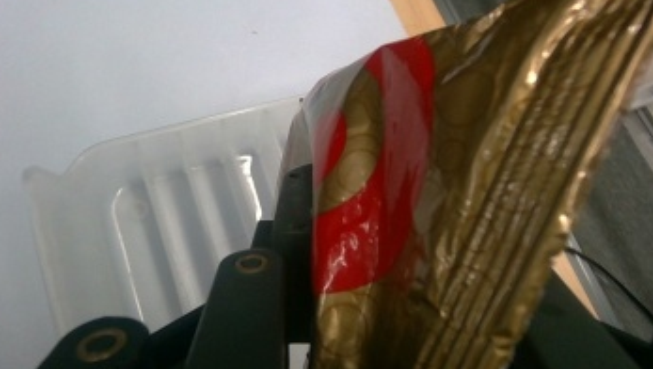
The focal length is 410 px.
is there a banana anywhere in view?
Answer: no, there's no banana in view.
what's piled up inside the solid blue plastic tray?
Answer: the tray is actually clear, not solid blue, and it looks empty.
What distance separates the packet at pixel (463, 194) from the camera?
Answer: about 5.6 cm
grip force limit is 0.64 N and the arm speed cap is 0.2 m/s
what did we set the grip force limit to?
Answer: the grip force limit is 0.64 N.
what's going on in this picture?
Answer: a dark gripper is up against a shiny gold and red packet, with a clear plastic tray on a pale surface behind it.
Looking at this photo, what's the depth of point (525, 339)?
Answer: about 6.3 cm
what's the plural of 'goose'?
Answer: geese
